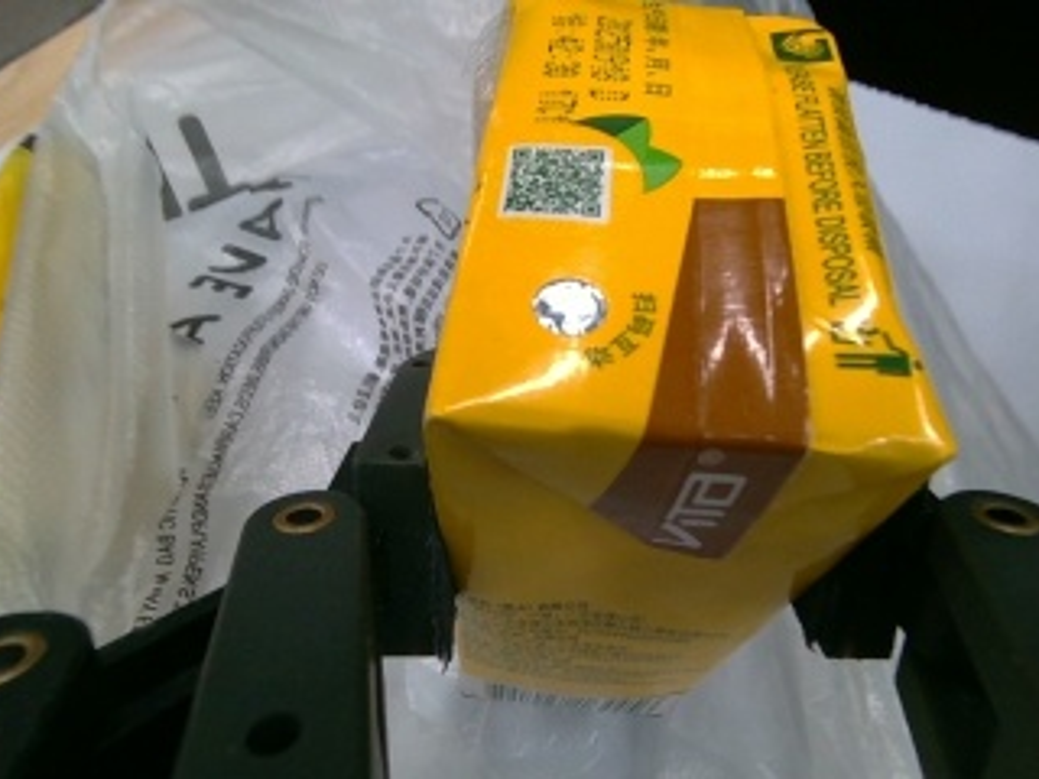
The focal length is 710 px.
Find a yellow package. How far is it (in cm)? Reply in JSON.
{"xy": [686, 426], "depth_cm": 5.7}
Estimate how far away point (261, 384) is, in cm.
17.7
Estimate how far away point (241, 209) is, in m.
0.210
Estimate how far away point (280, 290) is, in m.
0.198
